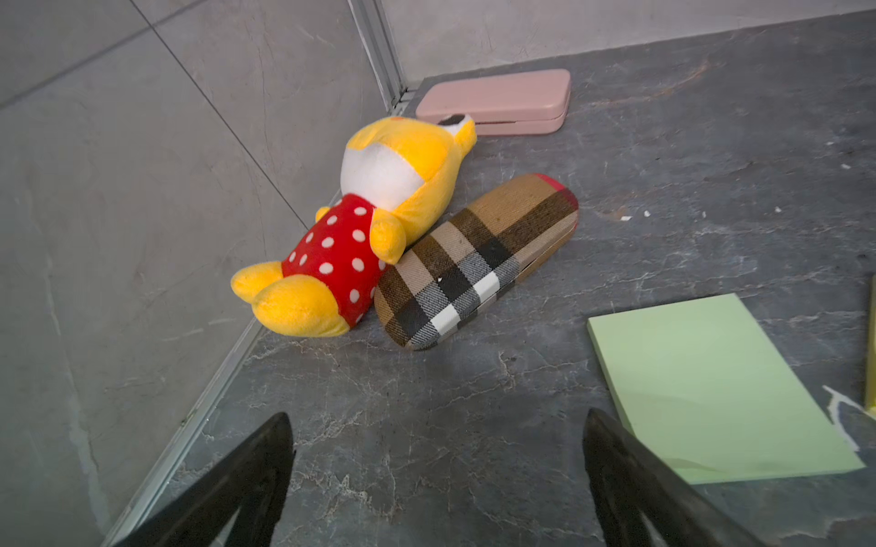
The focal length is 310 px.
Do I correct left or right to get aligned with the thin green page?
right
